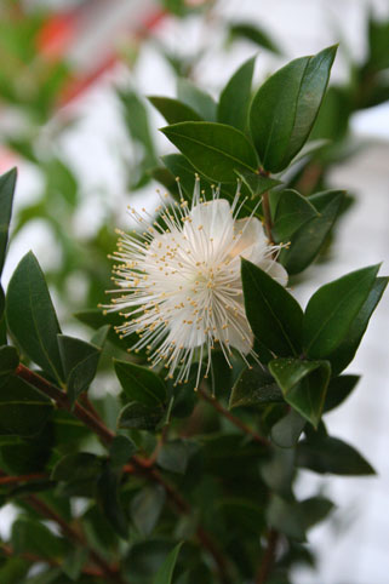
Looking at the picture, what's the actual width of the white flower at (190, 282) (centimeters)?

3.0 cm

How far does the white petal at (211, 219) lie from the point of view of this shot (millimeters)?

145 mm

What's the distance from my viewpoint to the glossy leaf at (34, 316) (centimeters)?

14.4 cm

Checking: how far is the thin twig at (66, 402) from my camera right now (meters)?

0.148 m

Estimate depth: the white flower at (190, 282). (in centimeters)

15.0 cm

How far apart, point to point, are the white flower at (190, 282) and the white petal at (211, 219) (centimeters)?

1.2 cm

